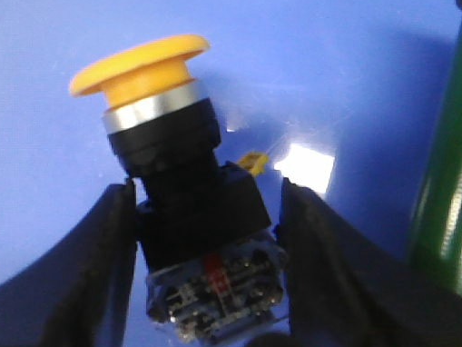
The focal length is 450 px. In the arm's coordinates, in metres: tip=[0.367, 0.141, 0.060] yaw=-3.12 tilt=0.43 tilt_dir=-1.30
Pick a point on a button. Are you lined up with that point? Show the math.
Button: pixel (181, 206)
Going straight down, the gripper lands at: (206, 243)
Gap right in the image ≈ -0.005 m
Gap up in the image ≈ 0.011 m
Image right, in the arm's axes = (cos(yaw), sin(yaw)) = (cos(-3.12), sin(-3.12)) = (-1.000, -0.022)
Image up, in the arm's axes = (-sin(yaw), cos(yaw)) = (0.022, -1.000)
Move = gap right × image right + gap up × image up = -0.005 × (-1.000, -0.022) + 0.011 × (0.022, -1.000) = (0.005, -0.011) m
Target = tip + move = (0.367, 0.141) + (0.005, -0.011) = (0.372, 0.130) m
Distance to move = √(0.005² + (-0.011)²) = 0.012 m
Lined up (within 0.02 m)? 0.012 < 0.02, so yes
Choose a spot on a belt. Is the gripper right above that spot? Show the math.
Belt: pixel (457, 152)
Going straight down, the gripper lands at: (206, 243)
Gap right in the image ≈ 0.060 m
Gap up in the image ≈ 0.026 m
Image right, in the arm's axes = (cos(yaw), sin(yaw)) = (cos(-3.12), sin(-3.12)) = (-1.000, -0.022)
Image up, in the arm's axes = (-sin(yaw), cos(yaw)) = (0.022, -1.000)
Move = gap right × image right + gap up × image up = 0.060 × (-1.000, -0.022) + 0.026 × (0.022, -1.000) = (-0.059, -0.027) m
Target = tip + move = (0.367, 0.141) + (-0.059, -0.027) = (0.308, 0.114) m
Distance to move = √((-0.059)² + (-0.027)²) = 0.065 m
Lined up (within 0.02 m)? 0.065 ≥ 0.02, so no
